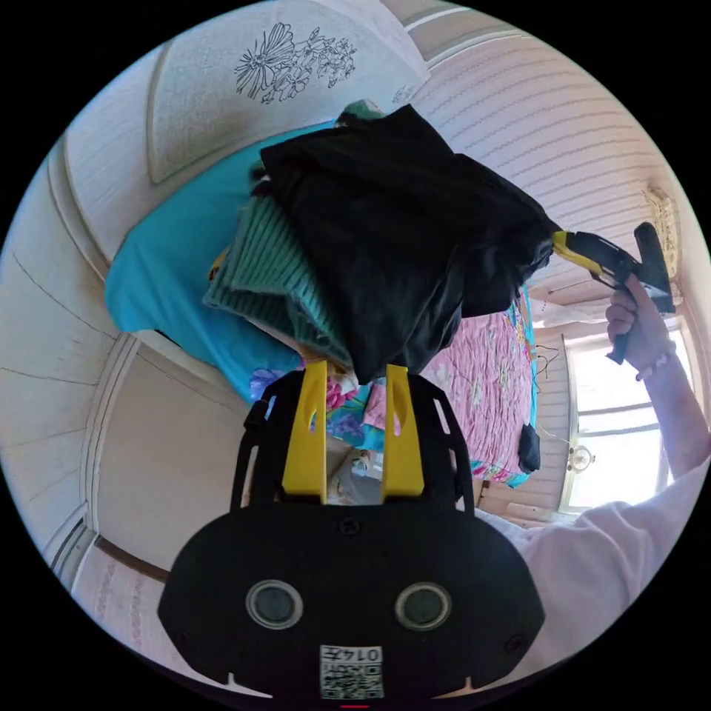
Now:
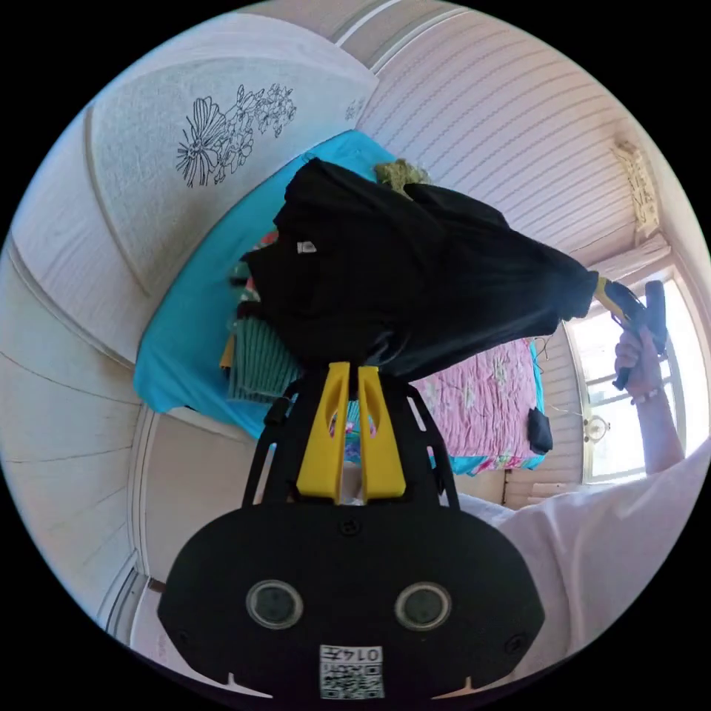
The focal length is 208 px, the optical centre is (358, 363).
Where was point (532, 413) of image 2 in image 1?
[526, 429]
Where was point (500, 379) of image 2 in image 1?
[504, 385]
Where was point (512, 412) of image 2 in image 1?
[510, 423]
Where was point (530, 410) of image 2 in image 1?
[524, 426]
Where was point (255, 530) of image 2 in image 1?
on the gripper
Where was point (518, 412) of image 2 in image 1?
[515, 424]
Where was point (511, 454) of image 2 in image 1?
[501, 465]
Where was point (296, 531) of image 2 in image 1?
on the gripper
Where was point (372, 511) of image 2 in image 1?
on the gripper
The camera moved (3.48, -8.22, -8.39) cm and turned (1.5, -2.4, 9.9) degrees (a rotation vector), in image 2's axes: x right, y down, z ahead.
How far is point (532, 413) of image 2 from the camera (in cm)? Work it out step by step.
Same point in image 1: (526, 429)
Lens distortion: too large to triangulate
Depth by eye ≈ 109.4 cm
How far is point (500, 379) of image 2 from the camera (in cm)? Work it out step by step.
Same point in image 1: (504, 385)
Lens distortion: too large to triangulate
Depth by eye ≈ 95.6 cm
